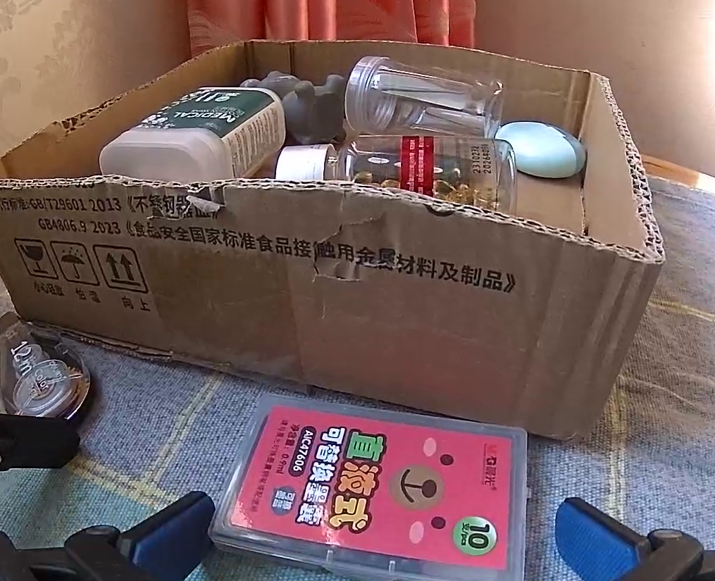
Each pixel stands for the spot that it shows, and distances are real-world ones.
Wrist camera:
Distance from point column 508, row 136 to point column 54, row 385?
Approx. 27.0 centimeters.
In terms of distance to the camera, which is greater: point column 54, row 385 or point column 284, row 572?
Point column 54, row 385.
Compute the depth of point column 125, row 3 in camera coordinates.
Approx. 45.0 centimeters.
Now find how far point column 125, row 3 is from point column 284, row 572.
Approx. 54.6 centimeters.
